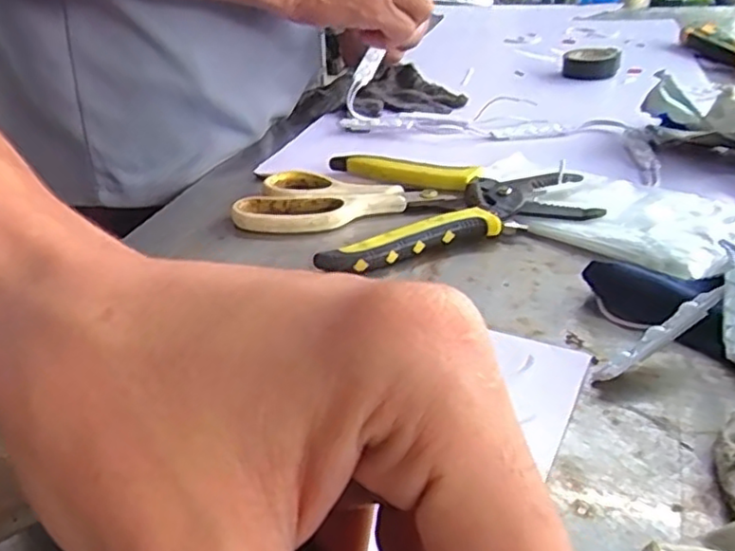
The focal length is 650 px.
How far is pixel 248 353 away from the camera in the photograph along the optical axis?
0.096 m

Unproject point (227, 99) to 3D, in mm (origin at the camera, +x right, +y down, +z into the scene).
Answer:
(-101, -127, 463)

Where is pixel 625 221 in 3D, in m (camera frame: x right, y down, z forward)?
(0.136, -0.029, 0.359)

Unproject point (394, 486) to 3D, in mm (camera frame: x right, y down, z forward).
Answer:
(4, 30, 93)

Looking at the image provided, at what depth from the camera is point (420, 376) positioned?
89 millimetres

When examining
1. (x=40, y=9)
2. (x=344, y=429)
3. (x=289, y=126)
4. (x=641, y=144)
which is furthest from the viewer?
(x=289, y=126)

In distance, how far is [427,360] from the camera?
0.089 metres

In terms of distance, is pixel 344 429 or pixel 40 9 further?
pixel 40 9

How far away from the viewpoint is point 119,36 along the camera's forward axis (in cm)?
42.7

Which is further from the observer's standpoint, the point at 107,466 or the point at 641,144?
the point at 641,144

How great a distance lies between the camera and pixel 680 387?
25.9 cm

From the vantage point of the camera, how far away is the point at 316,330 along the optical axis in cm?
9.5

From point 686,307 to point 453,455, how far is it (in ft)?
0.706

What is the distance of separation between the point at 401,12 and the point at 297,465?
436mm

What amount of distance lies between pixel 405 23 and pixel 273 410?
43.6cm

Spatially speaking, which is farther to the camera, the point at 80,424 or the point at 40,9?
the point at 40,9

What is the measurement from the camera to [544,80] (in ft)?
2.205

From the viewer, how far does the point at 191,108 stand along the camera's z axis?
44.6cm

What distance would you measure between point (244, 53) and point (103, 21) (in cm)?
10.1

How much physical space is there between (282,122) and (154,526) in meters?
0.526

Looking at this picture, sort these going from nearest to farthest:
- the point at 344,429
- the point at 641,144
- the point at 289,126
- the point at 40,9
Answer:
the point at 344,429, the point at 40,9, the point at 641,144, the point at 289,126

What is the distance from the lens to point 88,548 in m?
0.096
